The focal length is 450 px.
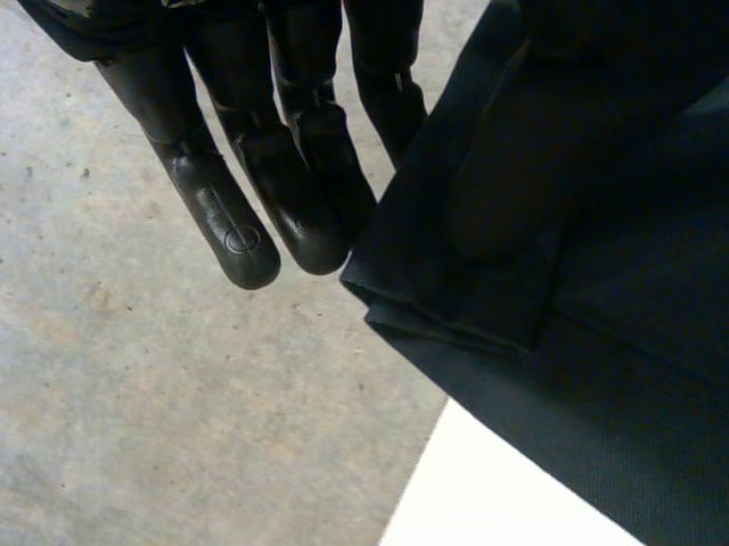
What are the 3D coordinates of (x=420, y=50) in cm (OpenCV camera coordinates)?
(6.8, -27.8, 54.5)

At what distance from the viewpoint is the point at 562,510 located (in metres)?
0.26

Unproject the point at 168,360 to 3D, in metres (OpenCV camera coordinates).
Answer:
(-0.222, 0.094, 0.500)

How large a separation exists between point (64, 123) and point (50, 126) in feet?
0.05

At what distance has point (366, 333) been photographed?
1.716 ft

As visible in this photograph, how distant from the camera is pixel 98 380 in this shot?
492 mm

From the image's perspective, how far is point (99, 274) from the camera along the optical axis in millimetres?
497

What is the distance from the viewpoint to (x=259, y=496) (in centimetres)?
50.3

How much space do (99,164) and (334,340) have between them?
1.094 feet

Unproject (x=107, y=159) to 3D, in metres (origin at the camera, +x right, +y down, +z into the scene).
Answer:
(-0.293, -0.133, 0.503)

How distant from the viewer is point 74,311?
0.49m

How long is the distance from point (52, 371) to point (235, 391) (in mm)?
199

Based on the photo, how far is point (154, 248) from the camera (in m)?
0.50

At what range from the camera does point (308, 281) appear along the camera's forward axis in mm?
519

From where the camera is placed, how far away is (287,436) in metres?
0.51

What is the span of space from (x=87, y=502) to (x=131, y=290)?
23.6 centimetres

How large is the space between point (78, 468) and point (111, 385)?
0.314 feet
